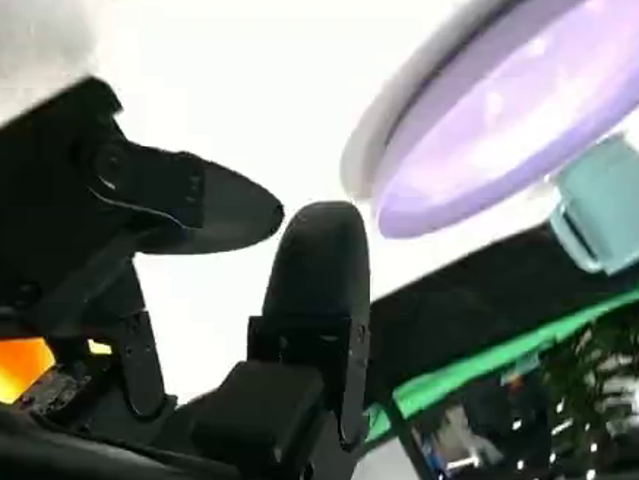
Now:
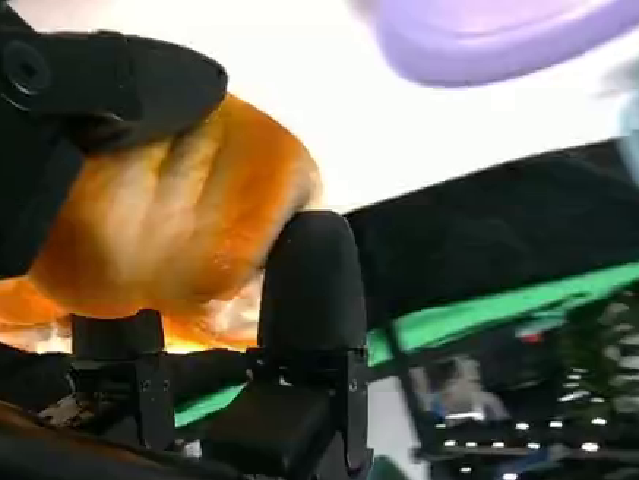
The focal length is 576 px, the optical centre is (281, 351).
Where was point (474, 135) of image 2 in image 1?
[438, 244]
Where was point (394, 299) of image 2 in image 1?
[388, 376]
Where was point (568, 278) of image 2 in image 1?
[535, 329]
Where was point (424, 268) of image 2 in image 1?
[408, 342]
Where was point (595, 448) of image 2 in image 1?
[596, 475]
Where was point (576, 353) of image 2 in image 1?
[559, 386]
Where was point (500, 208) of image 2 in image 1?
[464, 279]
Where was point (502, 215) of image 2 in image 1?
[467, 285]
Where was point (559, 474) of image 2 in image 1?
out of view
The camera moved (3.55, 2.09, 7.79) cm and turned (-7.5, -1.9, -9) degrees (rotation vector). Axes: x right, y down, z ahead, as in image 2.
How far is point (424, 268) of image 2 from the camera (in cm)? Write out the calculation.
Match in image 1: (408, 342)
Lens distortion: small
Corrected for the turn = (408, 342) rotated by (7.5, 1.9, 9) degrees = (435, 288)
Parallax in y = 288 - 268 = 20 px
Pixels from centre = 288 - 351 = -63 px
Depth = (focal length * move down - pixels from centre * move ahead) / parallax = (576 * 2.09 - (-63) * 7.79) / 20 = (1203.84 - (-490.77)) / 20 = 1694.61 / 20 = 84.7 cm
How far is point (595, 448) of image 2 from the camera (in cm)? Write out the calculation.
Match in image 1: (596, 475)
Lens distortion: small
Corrected for the turn = (596, 475) rotated by (7.5, 1.9, 9) degrees = (596, 448)
Parallax in x = 596 - 595 = 1 px, too small to triangulate
Depth ~ 453.4 cm
